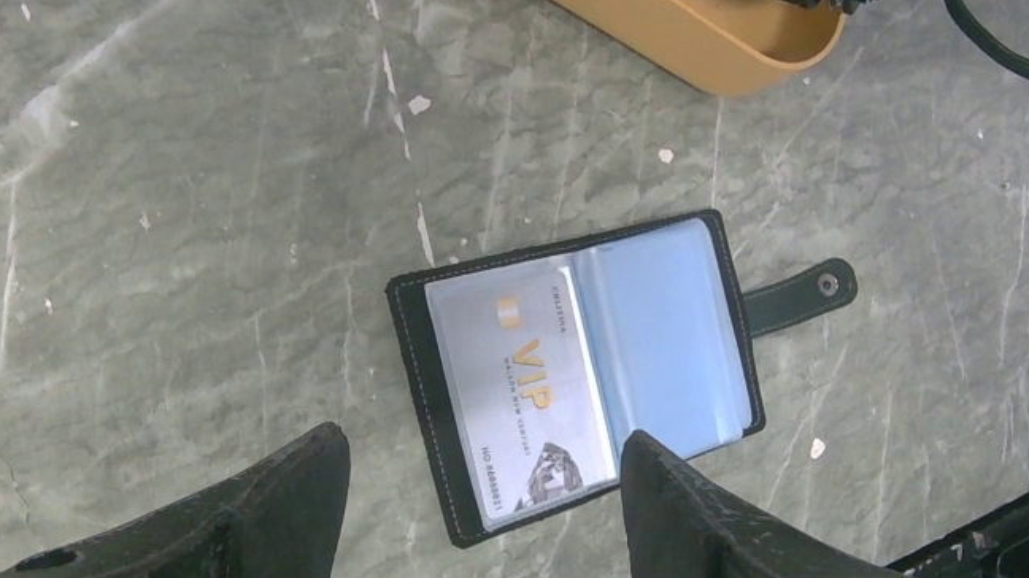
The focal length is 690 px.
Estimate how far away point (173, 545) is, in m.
0.081
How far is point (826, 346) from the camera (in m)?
0.338
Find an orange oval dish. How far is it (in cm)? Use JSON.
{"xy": [729, 37], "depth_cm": 26.4}
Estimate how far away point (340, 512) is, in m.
0.141
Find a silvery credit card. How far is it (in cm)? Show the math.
Location: (505, 313)
Opposite edges: (495, 269), (551, 502)
Apparent size = sqrt((551 - 495)^2 + (502 - 269)^2) = 240 px
Actual size ≈ 9.3 cm
Distance = focal length * actual size / apparent size = 690 * 9.3 / 240 = 26.7 cm
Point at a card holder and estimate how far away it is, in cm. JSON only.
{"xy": [575, 339], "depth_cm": 27.3}
